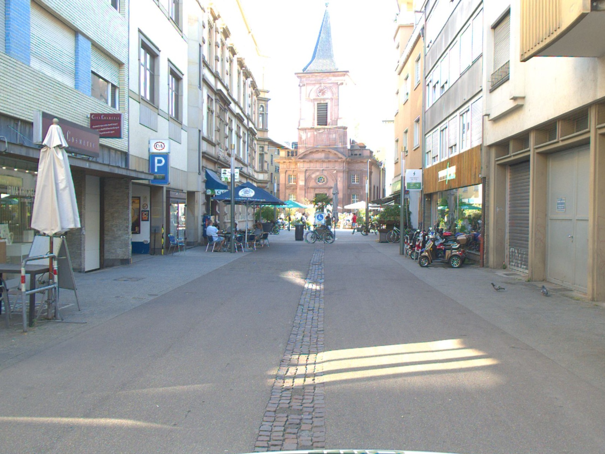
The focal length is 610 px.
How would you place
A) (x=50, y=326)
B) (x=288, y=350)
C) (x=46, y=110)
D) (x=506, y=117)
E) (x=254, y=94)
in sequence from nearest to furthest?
(x=288, y=350)
(x=50, y=326)
(x=46, y=110)
(x=506, y=117)
(x=254, y=94)

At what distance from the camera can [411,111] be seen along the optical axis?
3654 centimetres

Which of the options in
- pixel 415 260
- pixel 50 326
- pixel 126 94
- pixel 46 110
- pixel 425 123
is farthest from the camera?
pixel 425 123

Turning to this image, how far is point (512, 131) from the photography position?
1662 cm

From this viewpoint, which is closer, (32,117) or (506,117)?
(32,117)

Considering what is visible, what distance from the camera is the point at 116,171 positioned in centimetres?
1564

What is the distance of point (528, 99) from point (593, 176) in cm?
409

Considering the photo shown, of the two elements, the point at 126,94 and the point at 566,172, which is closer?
the point at 566,172

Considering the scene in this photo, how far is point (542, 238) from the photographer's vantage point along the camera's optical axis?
598 inches

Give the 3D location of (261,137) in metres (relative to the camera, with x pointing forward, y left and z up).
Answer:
(57.52, 3.85, 8.03)

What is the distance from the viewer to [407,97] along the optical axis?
39.7 meters

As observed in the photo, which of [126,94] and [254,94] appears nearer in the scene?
[126,94]

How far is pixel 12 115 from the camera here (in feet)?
39.4

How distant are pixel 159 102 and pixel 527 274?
1440 cm

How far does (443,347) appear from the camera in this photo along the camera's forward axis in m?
7.53

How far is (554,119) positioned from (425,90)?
57.7 feet

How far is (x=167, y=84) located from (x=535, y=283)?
52.6 feet

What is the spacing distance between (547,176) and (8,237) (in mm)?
12650

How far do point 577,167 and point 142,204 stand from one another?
638 inches

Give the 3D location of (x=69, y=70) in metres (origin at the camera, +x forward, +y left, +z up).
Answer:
(15.07, 5.68, 3.63)

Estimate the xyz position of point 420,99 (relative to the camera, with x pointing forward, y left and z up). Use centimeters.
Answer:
(3314, -646, 665)

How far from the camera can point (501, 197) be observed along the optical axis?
61.5ft

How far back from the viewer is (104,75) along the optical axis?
689 inches
